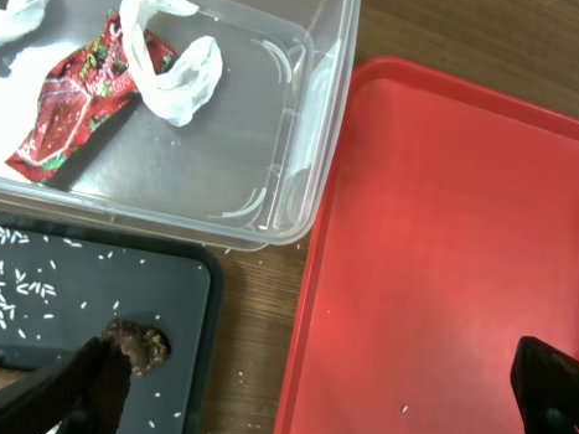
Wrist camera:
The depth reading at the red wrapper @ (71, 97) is 28.3 centimeters.
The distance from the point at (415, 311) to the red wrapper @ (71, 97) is 30.2 centimeters.
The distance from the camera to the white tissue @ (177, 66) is 28.5 centimeters.
